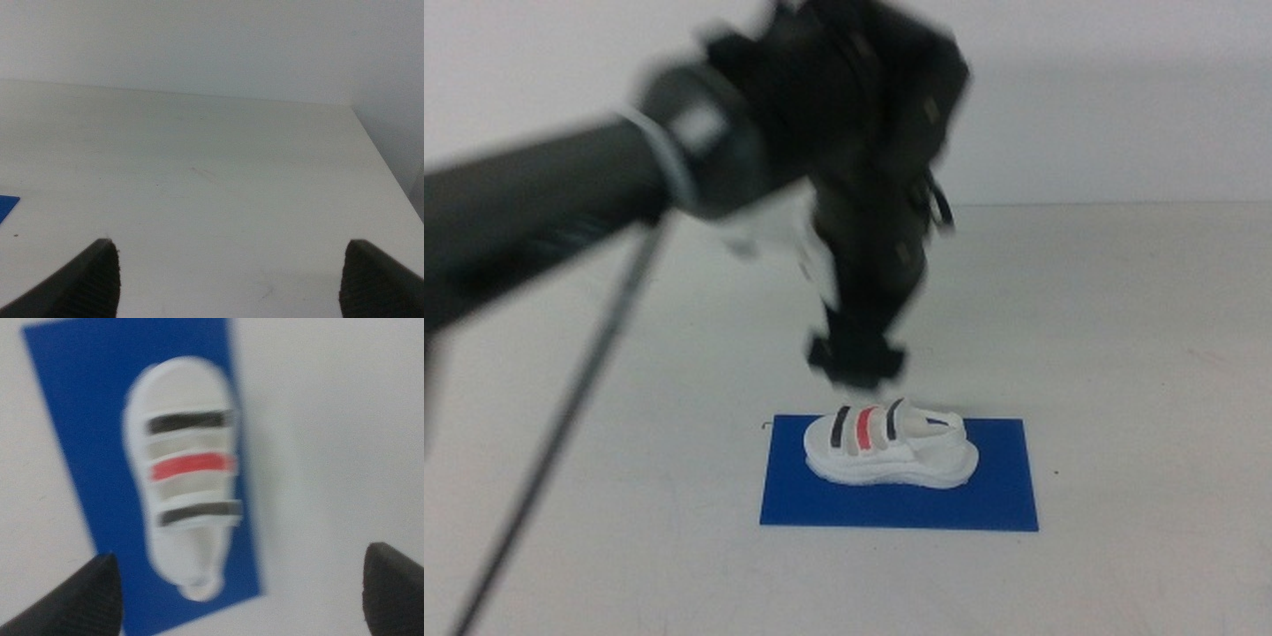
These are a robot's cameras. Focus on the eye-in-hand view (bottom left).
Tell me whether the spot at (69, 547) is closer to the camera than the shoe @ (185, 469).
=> no
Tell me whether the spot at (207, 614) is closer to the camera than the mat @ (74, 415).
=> no
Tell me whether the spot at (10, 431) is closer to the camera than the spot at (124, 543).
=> yes
